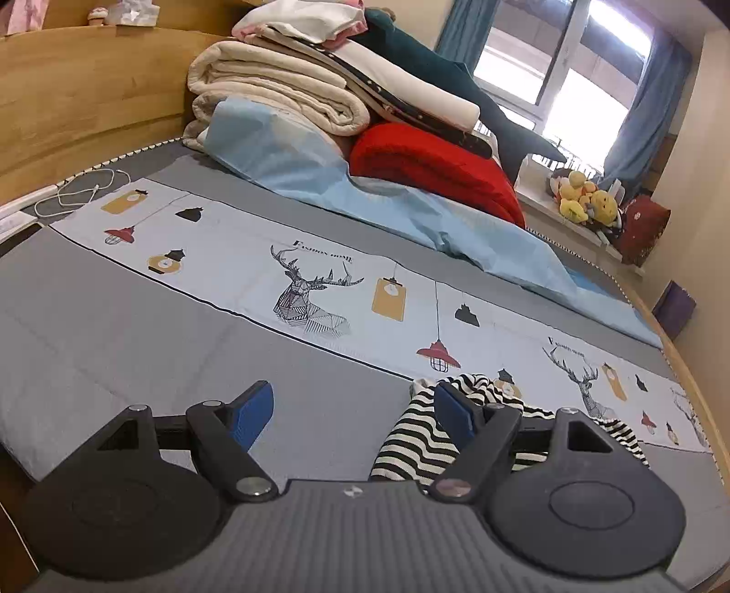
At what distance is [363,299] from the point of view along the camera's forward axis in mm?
617

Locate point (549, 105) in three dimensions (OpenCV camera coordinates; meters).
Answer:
(1.298, -1.368, 1.728)

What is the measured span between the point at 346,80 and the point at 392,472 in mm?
1006

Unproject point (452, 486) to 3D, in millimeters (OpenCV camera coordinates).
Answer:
(19, 36, 60)

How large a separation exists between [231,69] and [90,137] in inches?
19.26

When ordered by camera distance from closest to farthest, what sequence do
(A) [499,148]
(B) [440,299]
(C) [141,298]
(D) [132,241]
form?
1. (C) [141,298]
2. (D) [132,241]
3. (B) [440,299]
4. (A) [499,148]

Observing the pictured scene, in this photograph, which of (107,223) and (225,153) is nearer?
(107,223)

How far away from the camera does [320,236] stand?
75.5 centimetres

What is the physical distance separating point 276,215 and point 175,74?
658 millimetres

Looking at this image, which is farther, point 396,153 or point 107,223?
point 396,153

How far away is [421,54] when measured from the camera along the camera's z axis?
89.0 centimetres

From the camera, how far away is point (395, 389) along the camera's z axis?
0.47m

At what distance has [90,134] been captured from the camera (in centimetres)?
59.3

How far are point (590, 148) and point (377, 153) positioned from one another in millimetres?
1919

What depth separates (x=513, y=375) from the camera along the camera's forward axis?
0.58 m

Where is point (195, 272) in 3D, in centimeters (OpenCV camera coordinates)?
(-27.5, -6.0, 52.7)

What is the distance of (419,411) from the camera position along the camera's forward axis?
15.99 inches

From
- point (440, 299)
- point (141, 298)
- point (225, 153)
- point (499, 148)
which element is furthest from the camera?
point (499, 148)

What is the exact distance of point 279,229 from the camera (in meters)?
0.72

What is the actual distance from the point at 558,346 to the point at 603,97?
6.959ft

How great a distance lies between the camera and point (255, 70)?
82.3 cm

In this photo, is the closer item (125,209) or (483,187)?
(125,209)

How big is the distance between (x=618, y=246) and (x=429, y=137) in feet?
4.08
